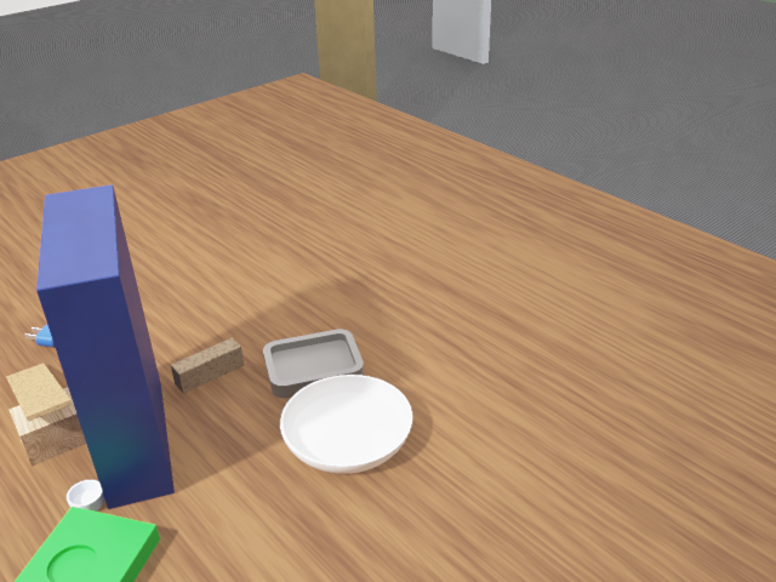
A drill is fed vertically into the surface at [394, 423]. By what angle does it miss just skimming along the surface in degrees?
89
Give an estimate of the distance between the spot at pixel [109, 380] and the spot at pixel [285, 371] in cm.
25
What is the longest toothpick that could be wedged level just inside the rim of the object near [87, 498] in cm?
3
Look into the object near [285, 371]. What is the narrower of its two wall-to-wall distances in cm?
7
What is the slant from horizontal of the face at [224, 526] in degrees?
0
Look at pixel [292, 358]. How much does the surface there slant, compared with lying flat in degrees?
0
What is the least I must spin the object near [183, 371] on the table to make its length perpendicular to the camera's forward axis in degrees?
38
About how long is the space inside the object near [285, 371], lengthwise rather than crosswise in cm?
9
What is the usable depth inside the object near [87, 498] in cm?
1
